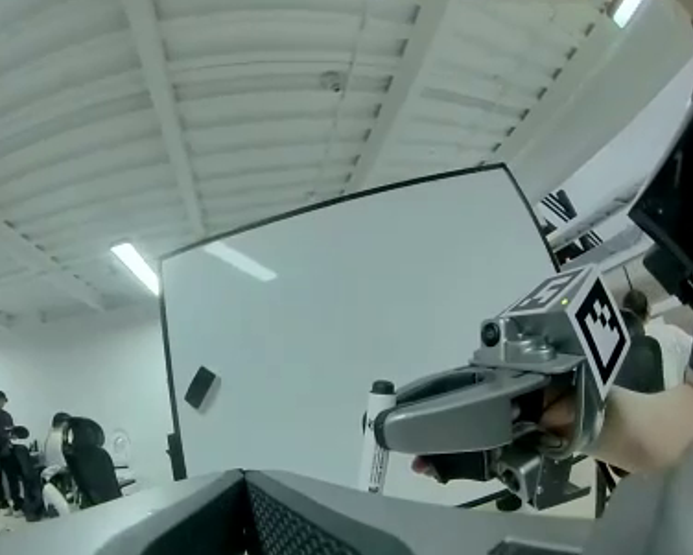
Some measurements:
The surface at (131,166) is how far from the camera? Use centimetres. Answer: Approx. 162.9 centimetres.
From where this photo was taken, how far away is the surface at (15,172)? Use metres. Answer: Approx. 1.040 metres.
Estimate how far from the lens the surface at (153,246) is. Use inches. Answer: Approx. 100.7 inches.
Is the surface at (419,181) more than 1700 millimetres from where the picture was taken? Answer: No.
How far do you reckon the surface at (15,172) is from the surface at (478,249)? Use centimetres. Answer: Approx. 267.3 centimetres.
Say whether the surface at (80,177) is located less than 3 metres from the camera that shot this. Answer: Yes.
